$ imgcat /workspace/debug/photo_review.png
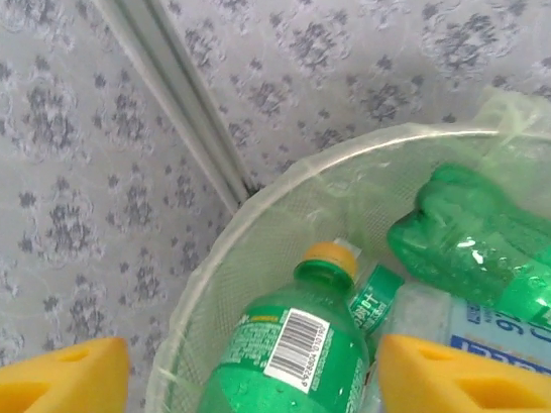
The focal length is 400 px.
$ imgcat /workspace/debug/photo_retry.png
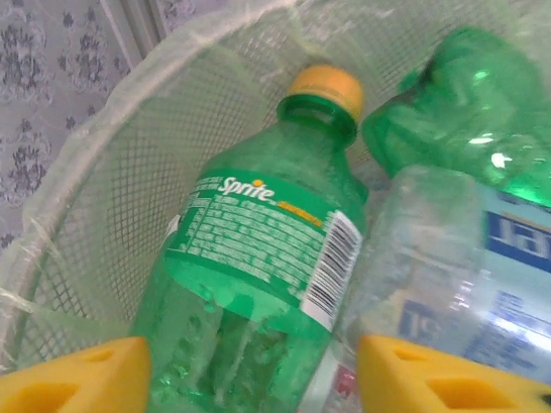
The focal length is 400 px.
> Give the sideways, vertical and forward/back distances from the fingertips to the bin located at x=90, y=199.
left 5 centimetres; up 3 centimetres; forward 3 centimetres
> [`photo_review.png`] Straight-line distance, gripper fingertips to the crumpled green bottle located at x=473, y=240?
14 centimetres
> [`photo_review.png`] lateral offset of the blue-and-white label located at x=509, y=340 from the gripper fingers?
right 10 centimetres
